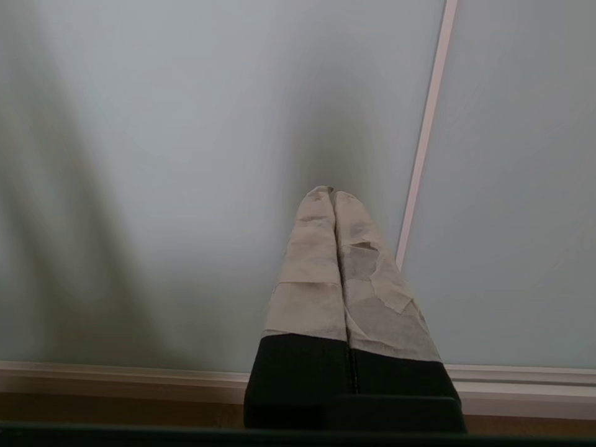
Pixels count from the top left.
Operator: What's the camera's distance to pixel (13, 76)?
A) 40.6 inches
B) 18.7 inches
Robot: B
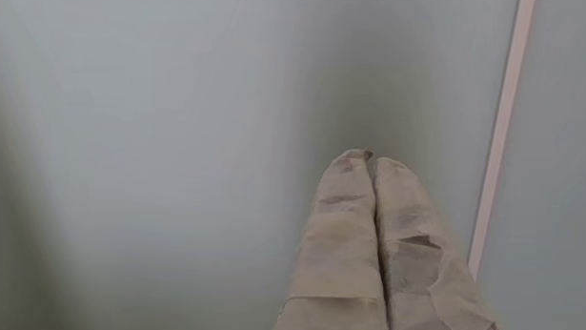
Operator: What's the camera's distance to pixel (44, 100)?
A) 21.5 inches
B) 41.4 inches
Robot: A
